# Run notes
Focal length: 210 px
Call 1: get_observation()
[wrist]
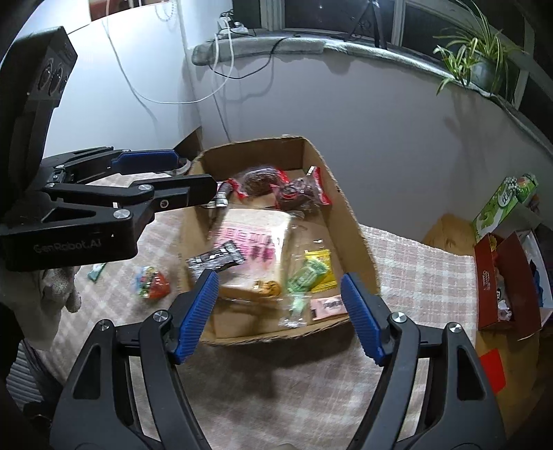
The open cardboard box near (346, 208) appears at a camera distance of 0.214m.
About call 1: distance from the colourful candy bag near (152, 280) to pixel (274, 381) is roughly 0.174m
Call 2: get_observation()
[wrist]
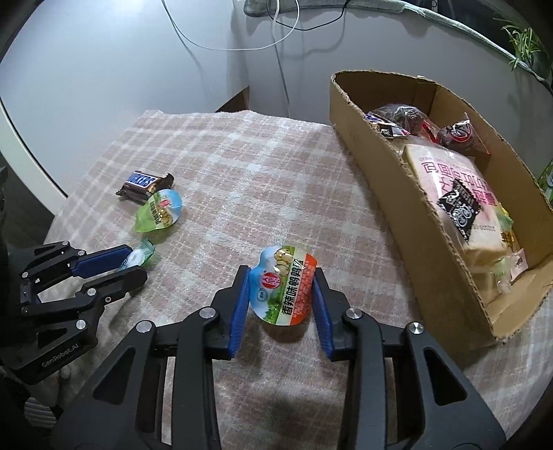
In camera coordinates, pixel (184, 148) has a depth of 0.222m.
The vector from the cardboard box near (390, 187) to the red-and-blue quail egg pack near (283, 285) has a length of 0.086m.
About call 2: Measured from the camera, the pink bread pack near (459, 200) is 0.083m away.
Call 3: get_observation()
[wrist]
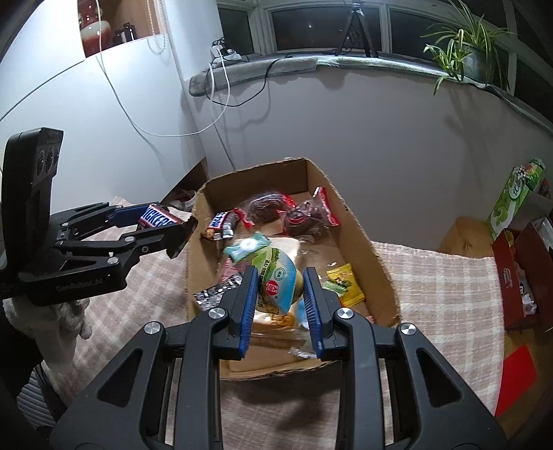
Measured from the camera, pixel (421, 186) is 0.524m away.
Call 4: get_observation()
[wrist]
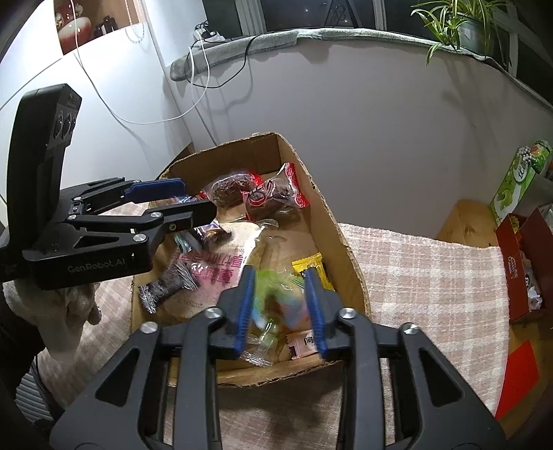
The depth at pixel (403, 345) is 0.057m.
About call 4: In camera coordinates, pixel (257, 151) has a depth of 0.269m.
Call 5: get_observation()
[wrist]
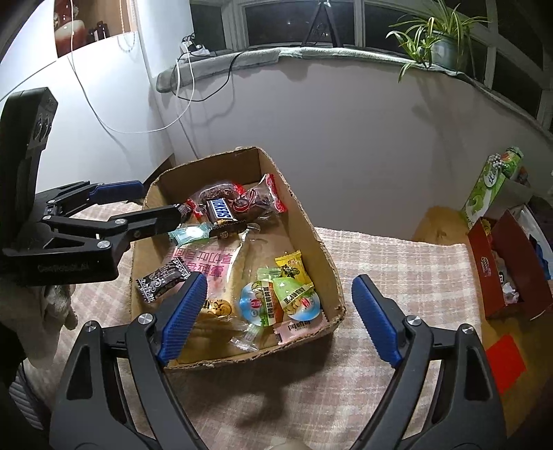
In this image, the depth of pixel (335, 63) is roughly 0.388m.
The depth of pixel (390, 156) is 0.515m.
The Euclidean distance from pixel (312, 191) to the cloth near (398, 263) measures 0.491m.
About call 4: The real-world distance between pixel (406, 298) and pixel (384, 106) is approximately 0.440m.
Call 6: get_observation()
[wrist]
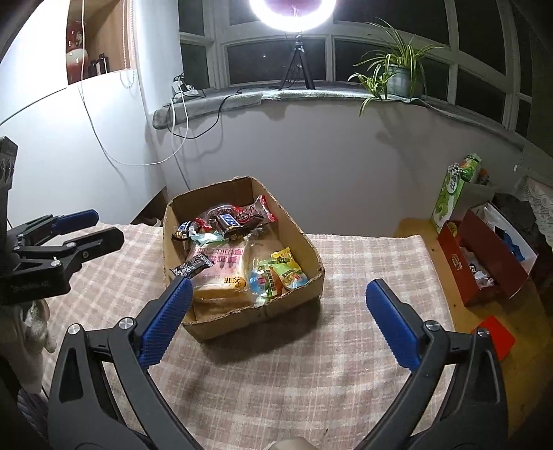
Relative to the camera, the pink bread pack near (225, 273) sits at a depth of 0.232m.
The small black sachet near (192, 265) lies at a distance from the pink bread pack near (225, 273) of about 0.040m.
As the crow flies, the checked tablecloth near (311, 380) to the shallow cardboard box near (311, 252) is 0.144m.
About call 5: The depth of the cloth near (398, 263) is 0.209m.
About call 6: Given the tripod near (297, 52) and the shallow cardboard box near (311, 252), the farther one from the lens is the tripod.
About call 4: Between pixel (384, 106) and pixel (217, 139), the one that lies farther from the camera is pixel (217, 139).
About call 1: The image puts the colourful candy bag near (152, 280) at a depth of 0.211m.
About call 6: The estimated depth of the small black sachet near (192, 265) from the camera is 0.228m.
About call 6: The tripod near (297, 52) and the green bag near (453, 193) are 0.681m apart.
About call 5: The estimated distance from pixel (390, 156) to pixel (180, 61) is 0.702m.
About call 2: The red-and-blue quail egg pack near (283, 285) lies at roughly 0.105m from the camera.
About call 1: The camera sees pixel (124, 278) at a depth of 0.227m.
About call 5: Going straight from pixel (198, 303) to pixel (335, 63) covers 0.527m.
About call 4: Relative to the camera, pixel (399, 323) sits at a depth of 0.144m.
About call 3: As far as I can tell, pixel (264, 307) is 0.112m from the camera.
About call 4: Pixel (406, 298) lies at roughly 0.156m from the camera.
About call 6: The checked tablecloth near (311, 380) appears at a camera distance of 0.167m.
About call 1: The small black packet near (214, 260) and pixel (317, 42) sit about 0.519m from each other.
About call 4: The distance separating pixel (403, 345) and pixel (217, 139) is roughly 0.738m.
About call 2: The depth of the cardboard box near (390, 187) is 0.117m.
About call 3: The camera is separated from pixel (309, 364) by 0.127m.
